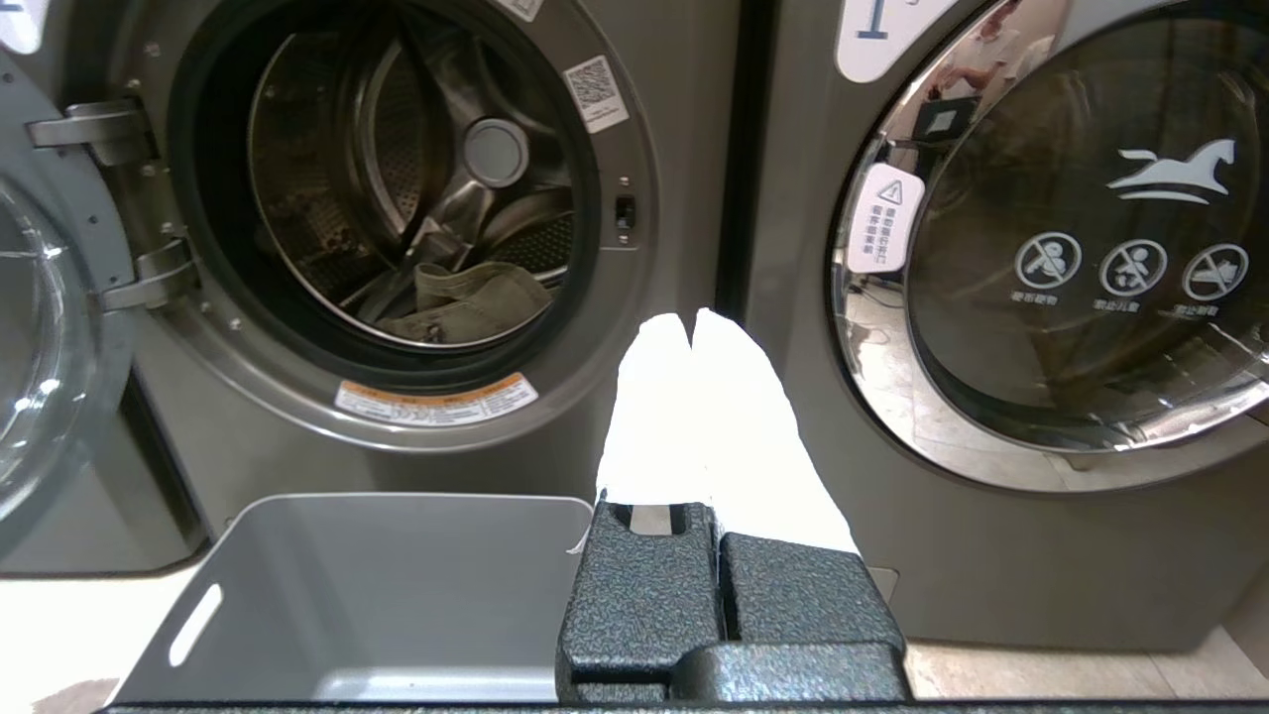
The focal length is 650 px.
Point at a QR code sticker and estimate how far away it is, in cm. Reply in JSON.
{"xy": [592, 85], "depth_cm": 55.5}
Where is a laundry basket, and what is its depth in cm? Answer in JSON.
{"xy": [368, 596], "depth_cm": 75.9}
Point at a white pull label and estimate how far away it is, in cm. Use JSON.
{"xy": [883, 28], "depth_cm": 49.6}
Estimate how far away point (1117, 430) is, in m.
0.66
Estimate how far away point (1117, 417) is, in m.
0.66
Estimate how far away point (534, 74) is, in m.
0.55
